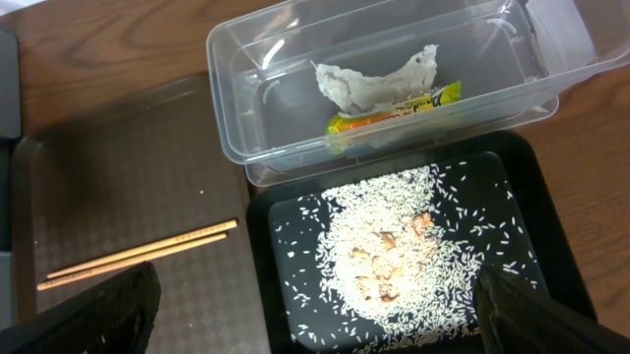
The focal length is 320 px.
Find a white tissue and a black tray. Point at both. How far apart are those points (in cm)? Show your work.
White tissue: at (357, 91), depth ≈ 32.9 cm
Black tray: at (502, 147), depth ≈ 31.0 cm
Gap in the image plane ≈ 15.1 cm
Depth gap = 32.9 - 31.0 = 1.9 cm
Straight-line distance = √(gap in the image plane² + depth gap²) = √(15.1² + 1.9²) = 15.2 cm
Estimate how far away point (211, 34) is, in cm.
28.1
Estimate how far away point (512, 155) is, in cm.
30.7
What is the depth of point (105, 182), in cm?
38.7
